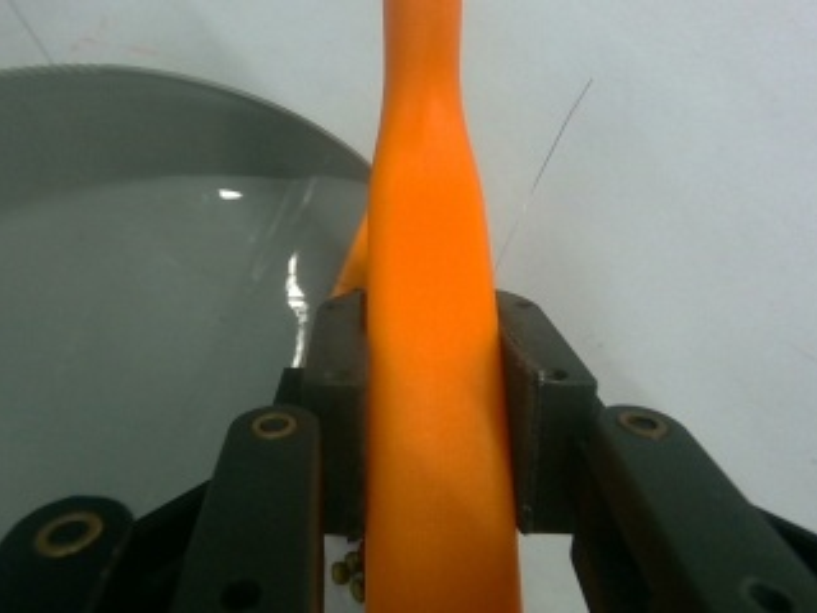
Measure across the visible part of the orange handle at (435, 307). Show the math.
Actual span: about 2.1 cm
Opposite edges: (368, 313), (493, 302)
Apparent span = sqrt((493 - 368)^2 + (313 - 302)^2) = 125 px
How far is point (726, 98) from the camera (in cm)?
20.9
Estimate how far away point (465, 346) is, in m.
0.09
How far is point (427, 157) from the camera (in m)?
0.11
